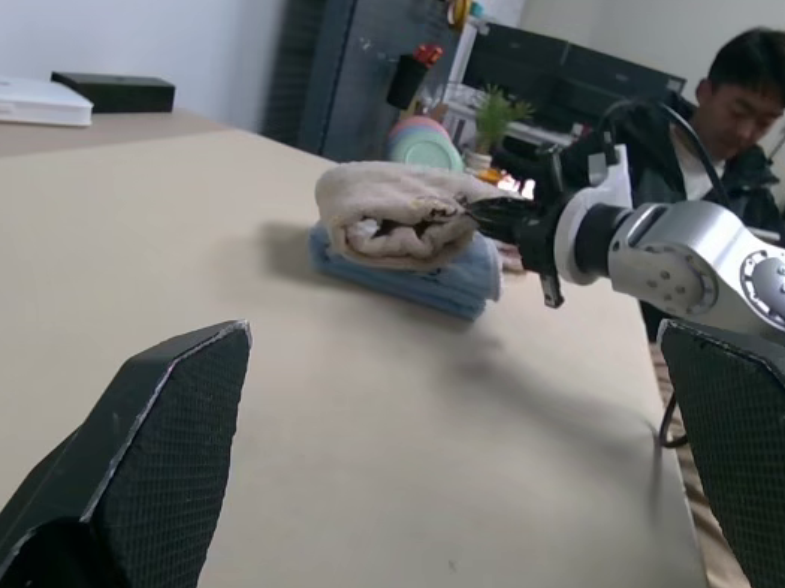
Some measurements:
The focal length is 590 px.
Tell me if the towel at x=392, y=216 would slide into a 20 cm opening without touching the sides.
Yes
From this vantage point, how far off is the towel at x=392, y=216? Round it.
About 44 cm from the camera.
